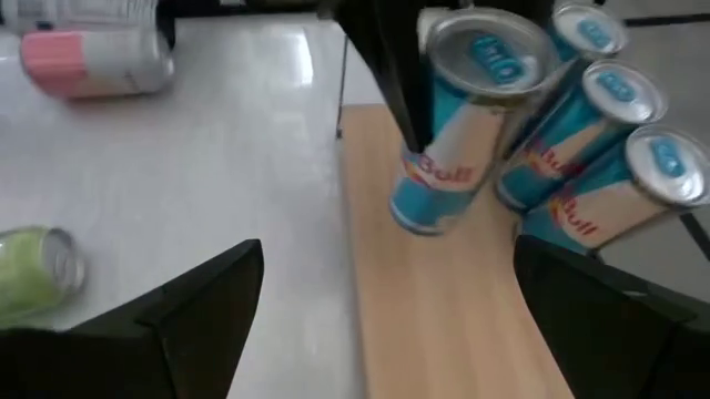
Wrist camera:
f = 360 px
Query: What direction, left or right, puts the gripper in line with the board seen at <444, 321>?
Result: right
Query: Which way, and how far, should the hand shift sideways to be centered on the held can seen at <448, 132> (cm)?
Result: 3.2 cm right
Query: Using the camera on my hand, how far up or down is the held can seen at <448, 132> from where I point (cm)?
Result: 2.7 cm up
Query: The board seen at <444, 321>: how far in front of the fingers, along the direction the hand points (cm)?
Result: 13.4 cm
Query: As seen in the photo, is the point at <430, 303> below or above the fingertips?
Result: below
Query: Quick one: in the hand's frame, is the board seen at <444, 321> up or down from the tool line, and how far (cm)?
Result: 13.3 cm down
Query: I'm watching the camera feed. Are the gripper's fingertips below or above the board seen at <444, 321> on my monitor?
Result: above
